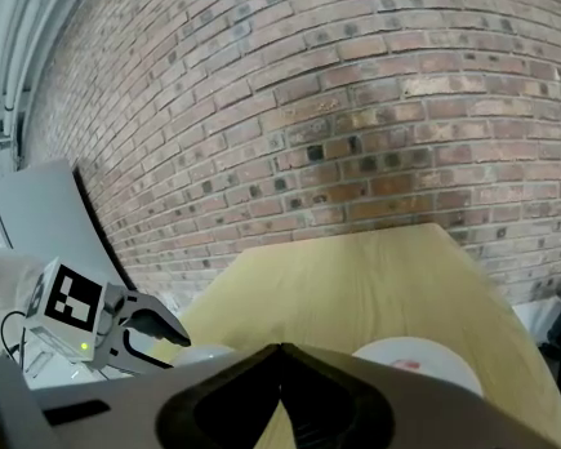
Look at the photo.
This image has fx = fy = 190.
I want to know how far pixel (174, 217) is from the camera.
Answer: Roughly 75.9 cm.
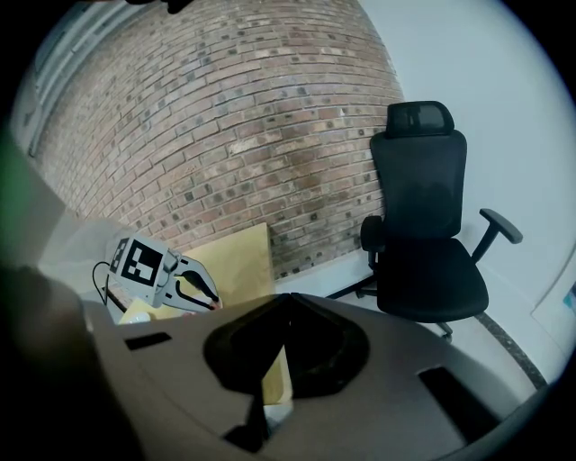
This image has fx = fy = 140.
I want to know how far pixel (318, 178) is from the camera.
Answer: Roughly 62.3 cm.
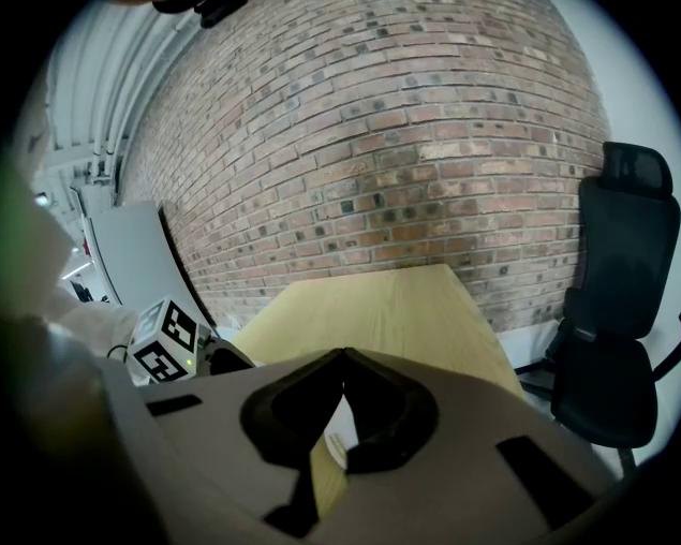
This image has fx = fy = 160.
I want to know how far pixel (340, 416) is from the camera.
Answer: Roughly 17.1 cm.
